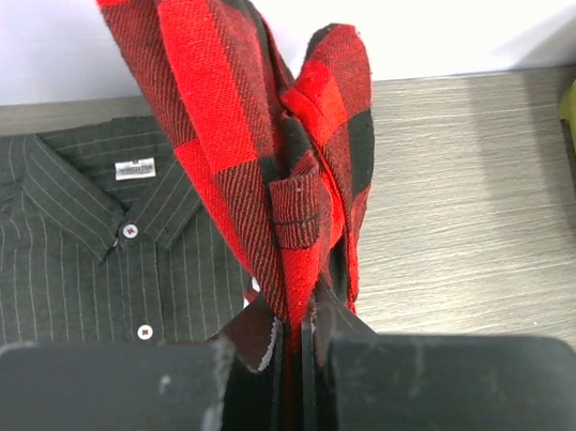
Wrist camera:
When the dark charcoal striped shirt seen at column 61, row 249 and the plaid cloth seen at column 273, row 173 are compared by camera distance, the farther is the dark charcoal striped shirt.
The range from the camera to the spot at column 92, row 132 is 15 in.
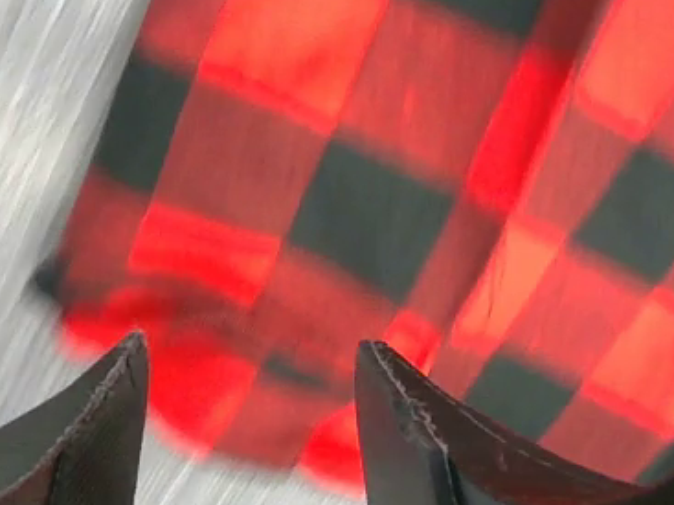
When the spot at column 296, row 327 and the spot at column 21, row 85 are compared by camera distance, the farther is the spot at column 296, row 327.
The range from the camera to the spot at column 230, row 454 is 10 in.
